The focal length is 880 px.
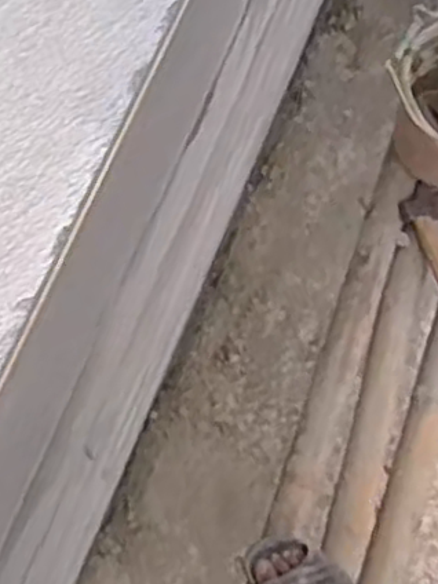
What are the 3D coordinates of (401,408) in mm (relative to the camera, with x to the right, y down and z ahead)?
(299, 188, 1504)

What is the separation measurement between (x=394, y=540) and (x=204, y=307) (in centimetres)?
74.9

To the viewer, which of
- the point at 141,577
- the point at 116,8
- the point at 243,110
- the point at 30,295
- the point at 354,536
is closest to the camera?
the point at 30,295

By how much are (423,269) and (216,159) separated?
0.63 meters

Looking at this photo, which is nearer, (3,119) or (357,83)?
(3,119)

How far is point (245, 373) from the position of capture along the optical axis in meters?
2.00

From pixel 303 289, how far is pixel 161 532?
2.017ft

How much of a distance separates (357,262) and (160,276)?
52.1cm

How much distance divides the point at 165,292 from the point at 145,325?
8.8 cm

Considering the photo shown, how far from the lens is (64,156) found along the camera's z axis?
262 mm

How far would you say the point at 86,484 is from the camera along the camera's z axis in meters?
1.78

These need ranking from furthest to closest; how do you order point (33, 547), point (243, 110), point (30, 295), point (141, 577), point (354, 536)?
point (243, 110) > point (141, 577) > point (33, 547) > point (354, 536) > point (30, 295)

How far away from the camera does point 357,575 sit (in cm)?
140.6

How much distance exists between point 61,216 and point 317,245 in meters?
1.86

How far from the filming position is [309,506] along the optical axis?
1.45m

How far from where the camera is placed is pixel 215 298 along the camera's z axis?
6.654ft

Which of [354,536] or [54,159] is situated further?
[354,536]

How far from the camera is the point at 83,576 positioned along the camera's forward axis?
6.032 feet

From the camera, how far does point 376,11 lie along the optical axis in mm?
2253

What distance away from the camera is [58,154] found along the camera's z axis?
262 mm

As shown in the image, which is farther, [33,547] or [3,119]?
[33,547]

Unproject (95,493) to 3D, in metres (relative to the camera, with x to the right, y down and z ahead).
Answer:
(-0.251, 0.405, 1.821)

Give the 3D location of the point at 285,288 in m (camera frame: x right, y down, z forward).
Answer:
(0.153, -0.010, 2.052)
